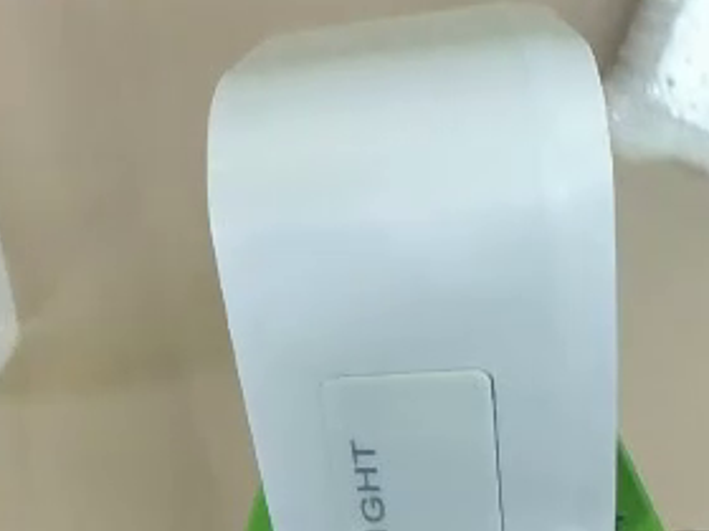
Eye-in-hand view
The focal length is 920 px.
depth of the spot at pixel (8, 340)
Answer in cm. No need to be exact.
41 cm

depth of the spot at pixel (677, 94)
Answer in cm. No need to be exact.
32 cm

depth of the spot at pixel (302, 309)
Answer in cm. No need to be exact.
10 cm

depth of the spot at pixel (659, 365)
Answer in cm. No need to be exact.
41 cm

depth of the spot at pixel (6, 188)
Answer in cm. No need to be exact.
40 cm

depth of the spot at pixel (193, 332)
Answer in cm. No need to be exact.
42 cm

